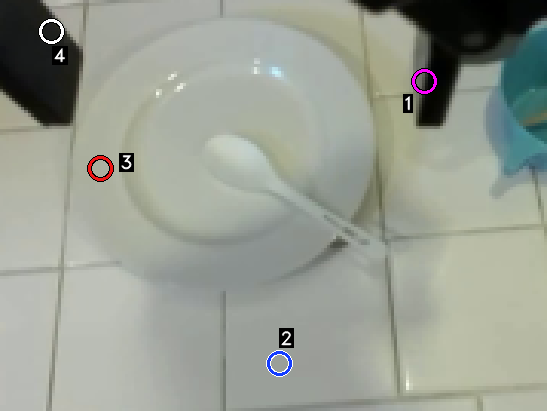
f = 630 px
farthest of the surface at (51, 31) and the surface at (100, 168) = surface at (100, 168)
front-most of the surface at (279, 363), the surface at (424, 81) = surface at (424, 81)
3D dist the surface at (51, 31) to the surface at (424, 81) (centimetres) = 8.8
